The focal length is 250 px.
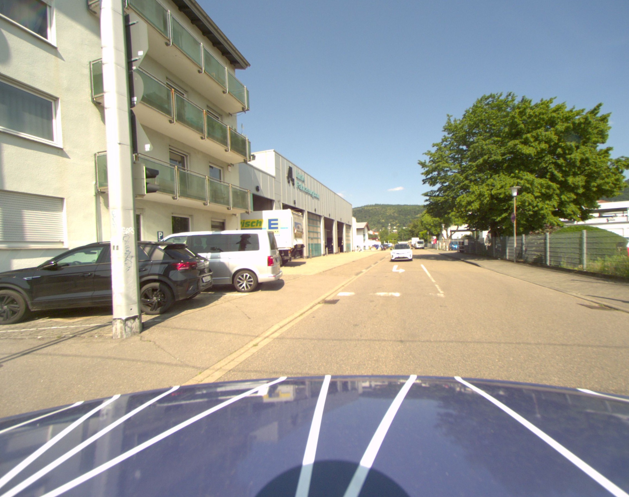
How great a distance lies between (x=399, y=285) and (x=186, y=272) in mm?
7484

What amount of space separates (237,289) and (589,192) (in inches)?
882

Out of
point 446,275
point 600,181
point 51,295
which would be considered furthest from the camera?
point 600,181

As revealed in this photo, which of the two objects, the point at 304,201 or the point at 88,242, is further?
the point at 304,201

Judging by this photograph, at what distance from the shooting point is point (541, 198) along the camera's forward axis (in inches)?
562

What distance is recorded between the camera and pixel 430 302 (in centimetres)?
693

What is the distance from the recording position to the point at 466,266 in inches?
626

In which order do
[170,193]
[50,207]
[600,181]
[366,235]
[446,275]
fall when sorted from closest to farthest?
[50,207] < [170,193] < [446,275] < [600,181] < [366,235]

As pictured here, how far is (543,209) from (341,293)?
13.6 m

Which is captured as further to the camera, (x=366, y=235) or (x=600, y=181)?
(x=366, y=235)

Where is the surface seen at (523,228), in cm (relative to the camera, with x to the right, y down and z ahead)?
(1400, -133, 1611)

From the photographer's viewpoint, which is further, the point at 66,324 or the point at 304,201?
the point at 304,201

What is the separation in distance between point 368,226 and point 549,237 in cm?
5149

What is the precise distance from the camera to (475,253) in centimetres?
2379

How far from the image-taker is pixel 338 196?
36.6m

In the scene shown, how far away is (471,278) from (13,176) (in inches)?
594

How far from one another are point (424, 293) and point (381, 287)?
184 centimetres

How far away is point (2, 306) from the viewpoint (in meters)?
5.32

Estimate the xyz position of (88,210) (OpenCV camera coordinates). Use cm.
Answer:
(-672, -115, 796)

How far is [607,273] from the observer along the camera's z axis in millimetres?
7927

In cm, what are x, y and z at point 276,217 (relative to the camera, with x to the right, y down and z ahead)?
(-233, -191, 1599)

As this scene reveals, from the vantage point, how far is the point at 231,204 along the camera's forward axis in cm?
1213

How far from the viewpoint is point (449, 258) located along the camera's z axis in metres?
24.6
